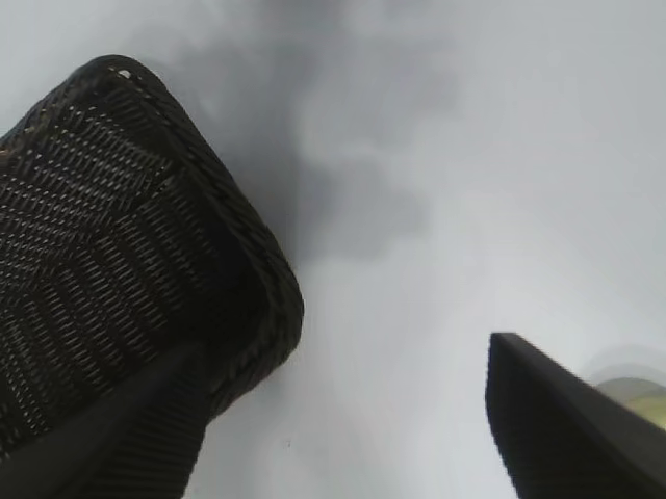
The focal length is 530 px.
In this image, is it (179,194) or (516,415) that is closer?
(516,415)

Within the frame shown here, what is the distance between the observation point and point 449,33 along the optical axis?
0.367m

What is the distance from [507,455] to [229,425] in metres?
0.289

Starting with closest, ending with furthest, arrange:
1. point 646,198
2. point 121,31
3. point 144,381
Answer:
point 144,381 → point 646,198 → point 121,31

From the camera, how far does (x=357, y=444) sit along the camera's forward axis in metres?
0.344

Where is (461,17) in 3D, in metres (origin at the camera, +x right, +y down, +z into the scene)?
(0.085, -0.151, 0.366)

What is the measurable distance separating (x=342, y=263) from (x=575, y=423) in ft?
0.925

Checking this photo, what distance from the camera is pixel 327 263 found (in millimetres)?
365

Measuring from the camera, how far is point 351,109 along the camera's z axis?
375 millimetres

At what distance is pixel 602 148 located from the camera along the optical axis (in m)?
0.334

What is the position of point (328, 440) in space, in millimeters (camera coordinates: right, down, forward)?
(-5, 132, 349)

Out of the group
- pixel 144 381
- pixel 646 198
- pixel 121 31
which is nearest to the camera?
pixel 144 381

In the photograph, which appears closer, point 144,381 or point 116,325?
point 144,381

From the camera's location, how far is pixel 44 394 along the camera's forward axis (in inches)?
15.05

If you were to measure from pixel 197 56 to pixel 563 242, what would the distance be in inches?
11.59

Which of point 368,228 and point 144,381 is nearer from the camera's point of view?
point 144,381

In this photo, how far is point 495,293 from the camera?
33.6 cm

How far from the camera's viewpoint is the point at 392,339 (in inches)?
13.68

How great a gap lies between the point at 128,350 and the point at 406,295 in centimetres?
19.5

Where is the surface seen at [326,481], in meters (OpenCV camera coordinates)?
(-0.007, 0.157, 0.346)

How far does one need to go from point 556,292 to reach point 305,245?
16.4 cm

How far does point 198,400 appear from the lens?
4.51 inches

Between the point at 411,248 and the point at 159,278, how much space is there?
176mm
